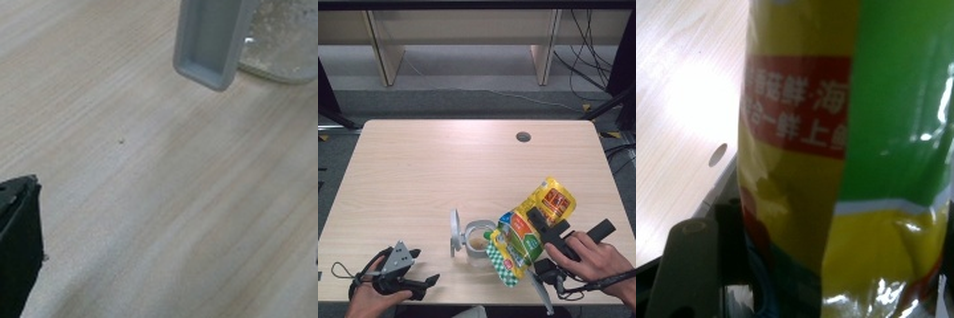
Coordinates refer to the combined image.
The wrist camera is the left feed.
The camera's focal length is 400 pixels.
the depth at the jar at pixel (311, 13)?
a. 25.7 cm
b. 14.7 cm
c. 44.9 cm

b

the depth at the point at (99, 91)?
a. 16.8 cm
b. 11.9 cm

a

the depth at the point at (246, 146)?
a. 15.5 cm
b. 8.1 cm

a

the depth at the point at (104, 66)?
a. 17.7 cm
b. 4.5 cm
c. 35.1 cm
d. 9.0 cm

a

the depth at the point at (168, 9)?
a. 20.3 cm
b. 9.4 cm

a

the depth at the point at (4, 275)?
a. 7.2 cm
b. 0.8 cm
c. 3.5 cm
d. 1.7 cm

a

Need depth of the point at (42, 271) from the camera.
a. 21.1 cm
b. 12.2 cm
c. 63.3 cm
d. 36.6 cm

b

how far between the point at (104, 66) and the jar at pixel (311, 13)
a. 8.7 cm
b. 15.7 cm

a

